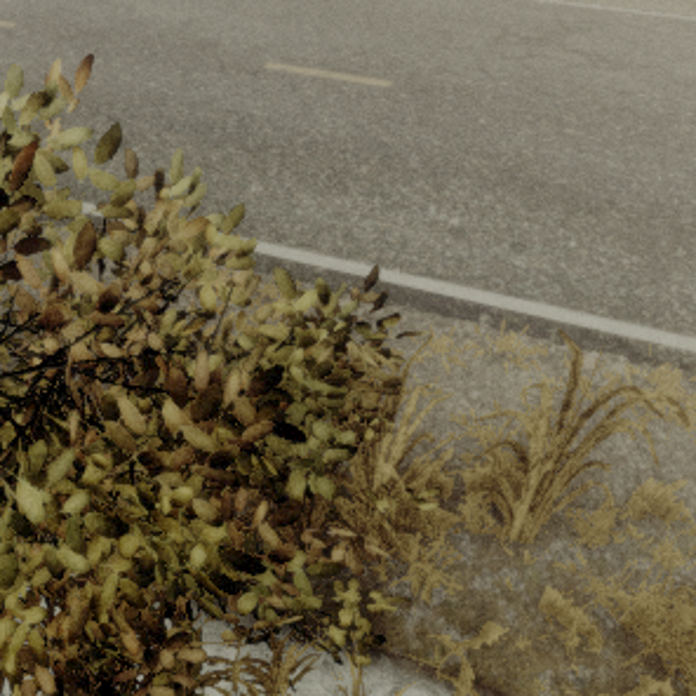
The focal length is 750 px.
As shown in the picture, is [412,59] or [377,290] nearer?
[377,290]

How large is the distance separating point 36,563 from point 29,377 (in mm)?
957

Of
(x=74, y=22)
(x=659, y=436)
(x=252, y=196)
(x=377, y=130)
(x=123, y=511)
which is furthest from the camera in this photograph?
(x=74, y=22)

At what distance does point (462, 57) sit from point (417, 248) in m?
4.24

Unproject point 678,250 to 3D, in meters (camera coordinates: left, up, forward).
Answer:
(-3.27, 0.89, 8.35)

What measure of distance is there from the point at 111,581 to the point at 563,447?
3222 millimetres

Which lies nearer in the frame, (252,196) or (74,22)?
(252,196)

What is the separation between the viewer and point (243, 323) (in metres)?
3.73

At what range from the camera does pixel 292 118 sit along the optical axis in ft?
32.9

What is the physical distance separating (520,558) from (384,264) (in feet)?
11.5

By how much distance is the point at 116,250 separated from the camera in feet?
11.1

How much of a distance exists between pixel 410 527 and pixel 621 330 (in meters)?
3.02

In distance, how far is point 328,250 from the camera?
8238 millimetres

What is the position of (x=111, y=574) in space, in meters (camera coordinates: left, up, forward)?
(1.00, -0.95, 2.96)

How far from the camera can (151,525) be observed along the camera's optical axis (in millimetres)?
2816

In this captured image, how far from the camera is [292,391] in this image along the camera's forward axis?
366 centimetres

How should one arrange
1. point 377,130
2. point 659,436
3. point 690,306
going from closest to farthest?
point 659,436, point 690,306, point 377,130

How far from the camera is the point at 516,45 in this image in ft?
38.3

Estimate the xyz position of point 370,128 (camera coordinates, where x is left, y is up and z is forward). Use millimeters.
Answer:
(-199, 2576, 9891)

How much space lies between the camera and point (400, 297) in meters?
7.86

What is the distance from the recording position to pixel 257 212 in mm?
8649

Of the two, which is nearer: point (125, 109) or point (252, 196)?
point (252, 196)

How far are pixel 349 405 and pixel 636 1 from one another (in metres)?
12.0
